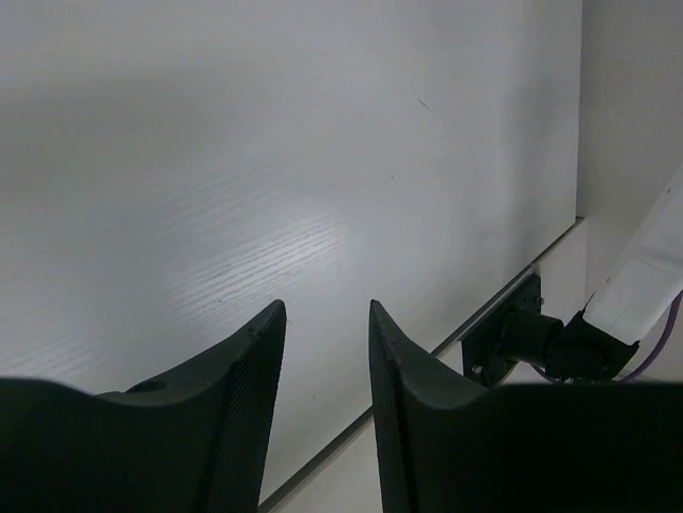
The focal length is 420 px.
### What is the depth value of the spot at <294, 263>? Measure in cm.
29.5 centimeters

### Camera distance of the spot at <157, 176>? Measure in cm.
22.1 centimeters

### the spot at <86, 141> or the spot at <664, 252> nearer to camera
the spot at <86, 141>

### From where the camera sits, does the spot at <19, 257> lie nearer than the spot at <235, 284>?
yes

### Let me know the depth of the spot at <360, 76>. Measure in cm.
30.8 centimeters

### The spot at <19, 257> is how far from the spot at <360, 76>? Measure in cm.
24.1 centimeters

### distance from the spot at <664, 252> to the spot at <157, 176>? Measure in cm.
40.6 centimeters

